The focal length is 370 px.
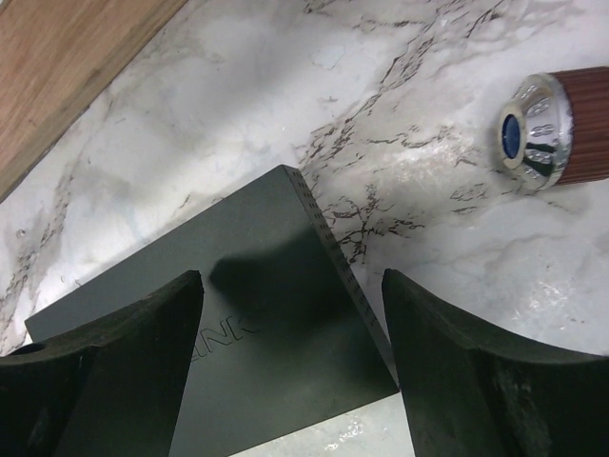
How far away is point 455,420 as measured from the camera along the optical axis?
77 mm

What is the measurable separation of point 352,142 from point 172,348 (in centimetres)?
10.9

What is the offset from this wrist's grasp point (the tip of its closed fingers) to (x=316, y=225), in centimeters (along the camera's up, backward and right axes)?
(2.2, -0.1, 1.0)

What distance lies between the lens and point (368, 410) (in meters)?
0.170

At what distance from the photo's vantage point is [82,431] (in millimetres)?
70

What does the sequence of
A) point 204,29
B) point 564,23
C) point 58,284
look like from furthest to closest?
1. point 58,284
2. point 204,29
3. point 564,23

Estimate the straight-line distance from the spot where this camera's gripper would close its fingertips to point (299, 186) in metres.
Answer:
0.038

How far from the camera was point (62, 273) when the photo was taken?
21.1 centimetres

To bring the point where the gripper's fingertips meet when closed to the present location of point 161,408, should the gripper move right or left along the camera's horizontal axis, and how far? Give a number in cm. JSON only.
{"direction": "left", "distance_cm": 3.6}

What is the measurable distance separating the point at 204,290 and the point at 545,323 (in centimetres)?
14.1

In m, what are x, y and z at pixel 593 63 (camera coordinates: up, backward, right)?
(0.063, -0.140, 0.108)

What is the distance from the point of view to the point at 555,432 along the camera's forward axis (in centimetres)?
5.1

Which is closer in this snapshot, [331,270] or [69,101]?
[331,270]

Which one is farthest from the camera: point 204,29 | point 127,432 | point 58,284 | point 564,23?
point 58,284

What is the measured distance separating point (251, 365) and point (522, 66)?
163 millimetres

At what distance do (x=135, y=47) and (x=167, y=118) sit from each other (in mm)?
38

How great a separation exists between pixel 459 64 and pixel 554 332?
11.5 centimetres

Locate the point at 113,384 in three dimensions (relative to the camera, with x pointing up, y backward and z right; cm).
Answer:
(-3.4, -8.1, -4.2)

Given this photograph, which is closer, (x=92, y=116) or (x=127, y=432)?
(x=127, y=432)

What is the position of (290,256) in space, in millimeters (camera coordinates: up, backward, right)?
(-10, -148, -6)

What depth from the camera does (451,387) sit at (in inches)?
3.08

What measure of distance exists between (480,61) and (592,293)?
0.102 metres

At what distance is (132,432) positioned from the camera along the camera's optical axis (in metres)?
0.090

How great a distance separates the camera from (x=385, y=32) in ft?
0.518

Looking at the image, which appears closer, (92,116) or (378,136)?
(378,136)

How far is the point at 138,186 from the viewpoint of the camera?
19.4 cm

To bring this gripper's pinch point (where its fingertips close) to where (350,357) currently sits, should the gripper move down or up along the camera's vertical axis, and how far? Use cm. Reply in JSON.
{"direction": "down", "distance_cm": 3.0}
